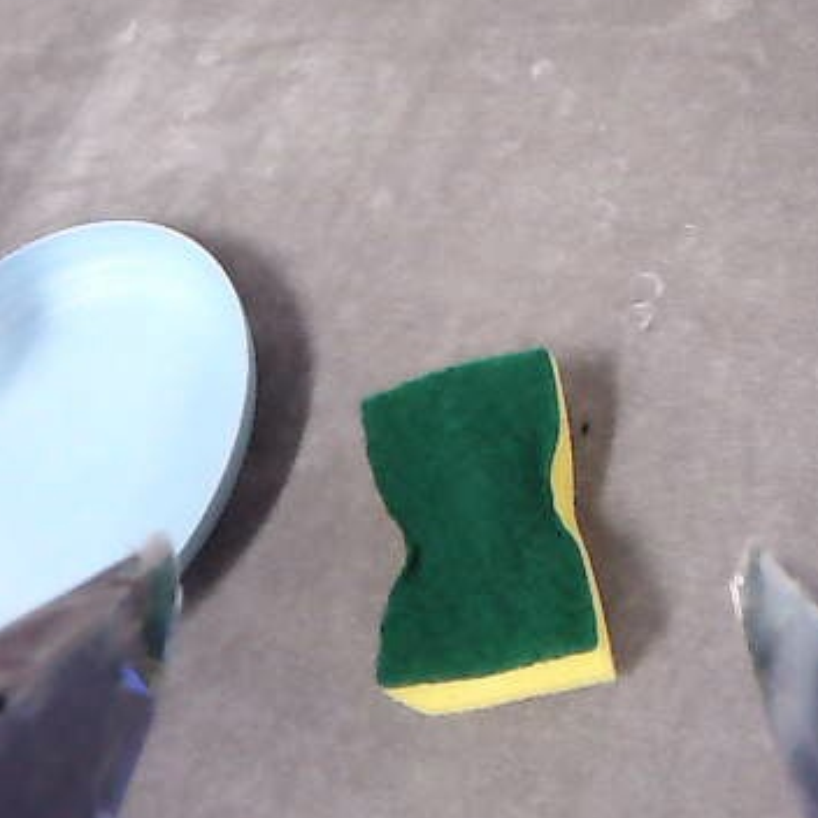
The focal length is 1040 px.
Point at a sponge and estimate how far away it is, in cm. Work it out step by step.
Pixel: (479, 526)
Endpoints: (441, 370), (502, 704)
Span in pixels = sqrt((502 - 441)^2 + (704 - 370)^2) = 340 px
True span: about 10.3 cm
Depth = focal length * true span / span in pixels = 1040 * 10.3 / 340 = 31.5 cm
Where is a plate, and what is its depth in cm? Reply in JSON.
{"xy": [24, 440], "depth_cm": 43.5}
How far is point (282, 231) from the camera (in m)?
0.45
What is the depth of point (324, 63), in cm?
48.9
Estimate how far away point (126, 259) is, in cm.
45.0
